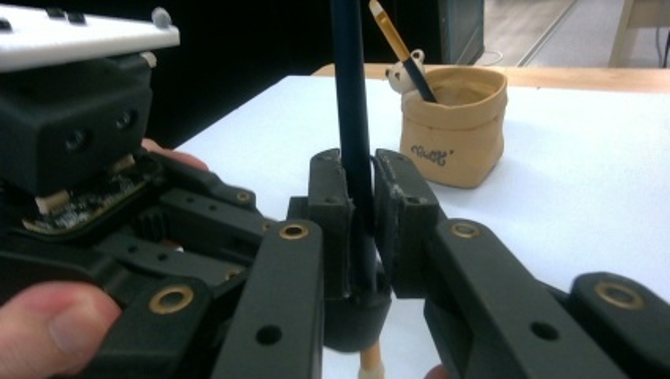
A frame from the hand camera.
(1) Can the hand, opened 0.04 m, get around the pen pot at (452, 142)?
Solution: No
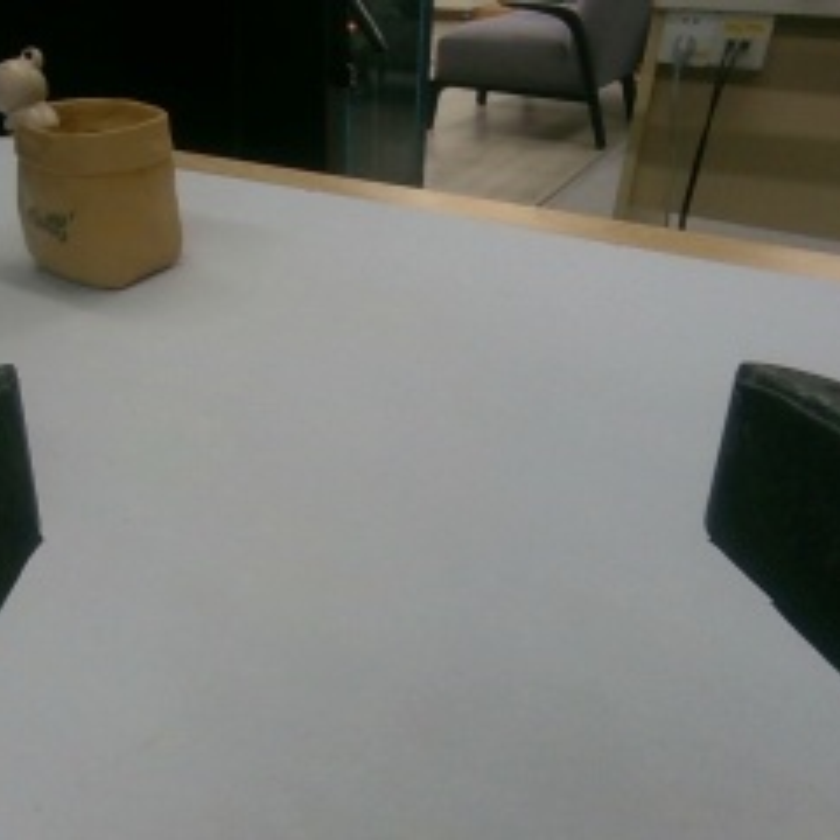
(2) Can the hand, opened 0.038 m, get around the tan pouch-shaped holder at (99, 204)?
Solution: No
